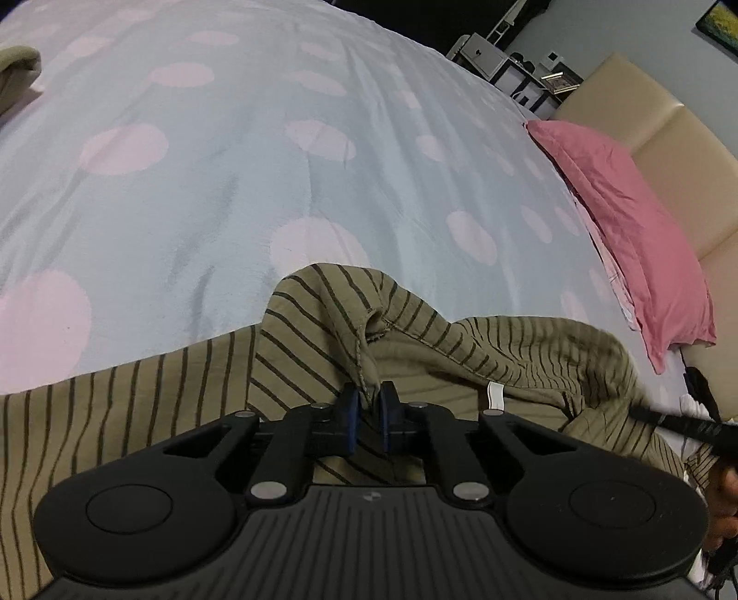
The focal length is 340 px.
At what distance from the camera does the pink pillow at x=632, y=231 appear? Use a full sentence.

The estimated depth of the pink pillow at x=632, y=231 from the camera is 47.6 cm.

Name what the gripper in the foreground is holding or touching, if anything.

a striped garment or cloth

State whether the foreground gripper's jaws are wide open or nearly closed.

nearly closed

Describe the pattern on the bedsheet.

pale pink polka dots

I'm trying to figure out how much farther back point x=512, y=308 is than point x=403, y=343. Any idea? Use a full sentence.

Taking point x=403, y=343 as the reference, point x=512, y=308 is farther away by 9.4 cm.

